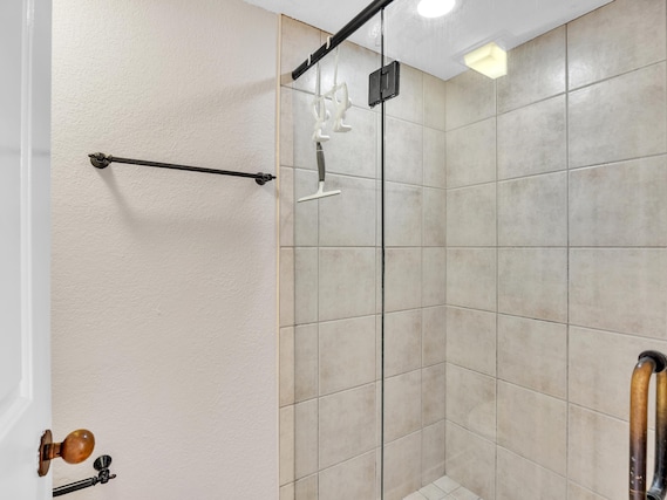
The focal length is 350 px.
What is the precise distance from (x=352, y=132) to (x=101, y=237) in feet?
2.74

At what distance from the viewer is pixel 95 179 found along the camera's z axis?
1000mm

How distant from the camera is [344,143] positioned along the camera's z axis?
1219mm

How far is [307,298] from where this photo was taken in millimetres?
1347

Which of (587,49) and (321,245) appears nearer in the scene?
(587,49)

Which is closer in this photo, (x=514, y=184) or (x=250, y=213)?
(x=514, y=184)

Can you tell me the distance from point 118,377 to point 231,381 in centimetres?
34

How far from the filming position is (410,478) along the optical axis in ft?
4.12

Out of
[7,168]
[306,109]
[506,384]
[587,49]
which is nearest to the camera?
[7,168]

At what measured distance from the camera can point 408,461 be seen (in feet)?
4.13

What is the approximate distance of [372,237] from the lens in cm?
122

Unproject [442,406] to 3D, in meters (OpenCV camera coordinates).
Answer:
(0.38, 0.54, 1.21)

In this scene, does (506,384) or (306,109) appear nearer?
(506,384)

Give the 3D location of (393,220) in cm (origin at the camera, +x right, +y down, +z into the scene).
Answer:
(20, -10, 119)

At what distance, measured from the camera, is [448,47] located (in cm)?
105

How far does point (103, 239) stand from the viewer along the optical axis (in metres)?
1.01

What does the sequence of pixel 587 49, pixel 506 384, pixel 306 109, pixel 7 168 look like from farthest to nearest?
1. pixel 306 109
2. pixel 506 384
3. pixel 587 49
4. pixel 7 168

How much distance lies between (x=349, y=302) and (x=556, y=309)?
0.65 metres

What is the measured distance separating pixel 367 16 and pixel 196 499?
64.3 inches

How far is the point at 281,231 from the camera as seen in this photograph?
1.32 metres

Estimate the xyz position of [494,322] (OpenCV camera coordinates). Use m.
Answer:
(0.51, 0.23, 1.10)

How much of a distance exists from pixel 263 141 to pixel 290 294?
0.58 metres

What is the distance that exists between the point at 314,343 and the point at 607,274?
95cm
